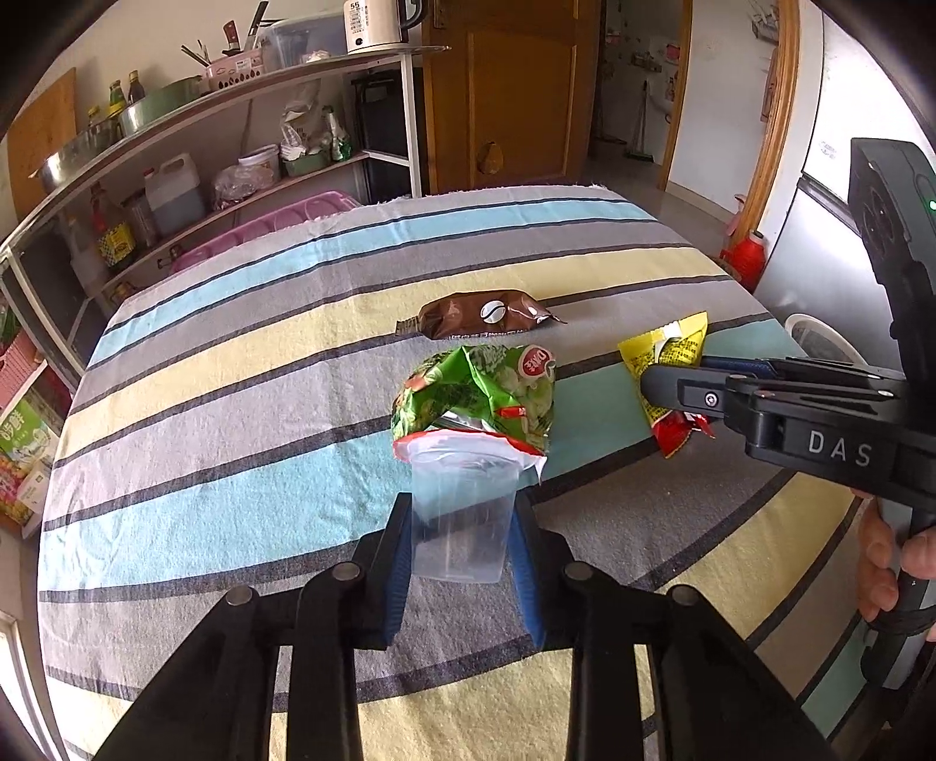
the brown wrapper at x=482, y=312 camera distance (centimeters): 17.5
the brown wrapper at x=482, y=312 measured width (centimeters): 2.3
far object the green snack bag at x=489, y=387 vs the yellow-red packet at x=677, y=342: yellow-red packet
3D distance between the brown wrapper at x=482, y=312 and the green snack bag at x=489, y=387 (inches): 3.0
